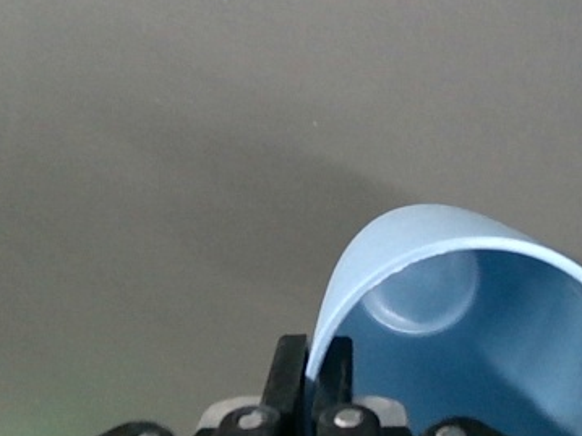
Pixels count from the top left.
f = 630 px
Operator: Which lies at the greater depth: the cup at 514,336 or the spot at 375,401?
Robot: cup at 514,336
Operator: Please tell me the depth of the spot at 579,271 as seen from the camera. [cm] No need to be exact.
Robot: 13
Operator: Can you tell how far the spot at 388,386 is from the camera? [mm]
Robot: 204
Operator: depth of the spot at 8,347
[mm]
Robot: 486
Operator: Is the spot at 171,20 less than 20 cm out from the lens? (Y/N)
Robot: N
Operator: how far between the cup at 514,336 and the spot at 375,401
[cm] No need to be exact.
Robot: 8
